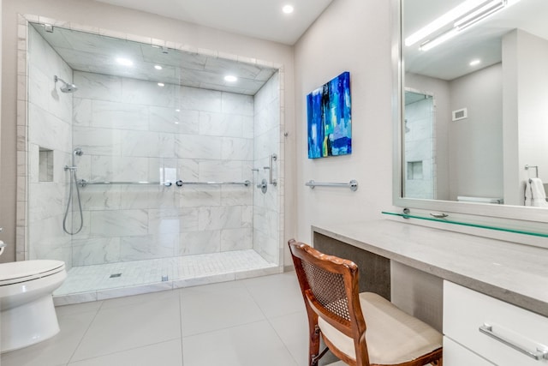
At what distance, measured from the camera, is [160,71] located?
283 cm

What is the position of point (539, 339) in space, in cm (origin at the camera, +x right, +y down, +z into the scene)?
(56, 33, 52)

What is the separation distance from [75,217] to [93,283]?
0.85 m

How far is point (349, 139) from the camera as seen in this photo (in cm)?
192

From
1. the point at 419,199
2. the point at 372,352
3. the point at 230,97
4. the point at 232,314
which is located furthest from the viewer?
the point at 230,97

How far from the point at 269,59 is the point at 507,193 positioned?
255cm

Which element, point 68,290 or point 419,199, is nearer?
point 419,199

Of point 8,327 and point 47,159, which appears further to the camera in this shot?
point 47,159

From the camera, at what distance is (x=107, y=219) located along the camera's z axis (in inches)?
114

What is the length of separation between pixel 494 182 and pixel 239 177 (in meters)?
3.04

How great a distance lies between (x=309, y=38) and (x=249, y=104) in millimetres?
1434

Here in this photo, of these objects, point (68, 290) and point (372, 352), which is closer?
point (372, 352)

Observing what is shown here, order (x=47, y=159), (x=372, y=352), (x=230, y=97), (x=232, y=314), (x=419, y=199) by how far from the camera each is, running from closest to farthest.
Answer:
(x=372, y=352) → (x=419, y=199) → (x=232, y=314) → (x=47, y=159) → (x=230, y=97)

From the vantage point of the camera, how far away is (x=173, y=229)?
126 inches

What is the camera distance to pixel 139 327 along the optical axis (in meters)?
1.76

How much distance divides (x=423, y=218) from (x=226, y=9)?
241 centimetres

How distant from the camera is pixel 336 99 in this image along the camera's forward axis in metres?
2.04

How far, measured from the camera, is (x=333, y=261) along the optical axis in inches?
29.8

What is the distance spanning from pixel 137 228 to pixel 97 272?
62cm

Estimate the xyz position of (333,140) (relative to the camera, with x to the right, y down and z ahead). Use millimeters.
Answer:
(507, -365, 2090)

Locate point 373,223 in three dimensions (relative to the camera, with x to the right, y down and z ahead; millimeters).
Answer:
(607, 245, 1492)

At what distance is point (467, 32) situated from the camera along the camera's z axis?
1156 millimetres

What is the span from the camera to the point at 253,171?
3.73m
